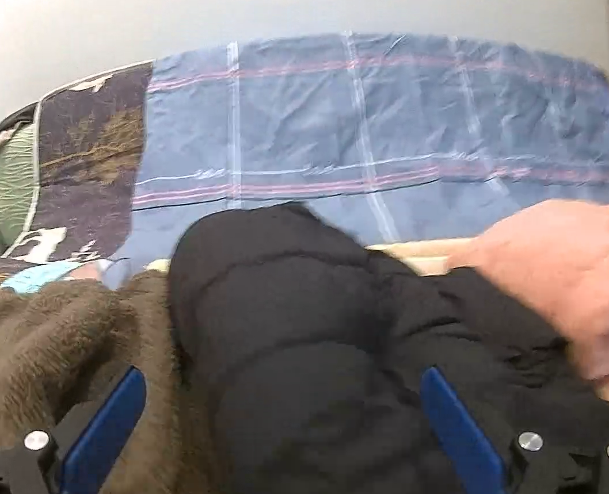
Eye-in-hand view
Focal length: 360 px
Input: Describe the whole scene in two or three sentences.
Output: Several soft fabric items lie close together, with a puffy black one in the middle, a fuzzy brown one on the left and a pinkish-orange one on the right. Behind them is blue cloth with white and pink lines, next to a dark patterned section, against a pale plain background. Two blue-padded gripper fingers reach in from the bottom of the view.
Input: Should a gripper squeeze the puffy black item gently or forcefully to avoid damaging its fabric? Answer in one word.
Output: Gently
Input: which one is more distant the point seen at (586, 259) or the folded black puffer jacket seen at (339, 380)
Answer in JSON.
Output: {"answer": "point seen at (586, 259)"}
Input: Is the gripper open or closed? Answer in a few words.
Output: Open, with fingers spread apart
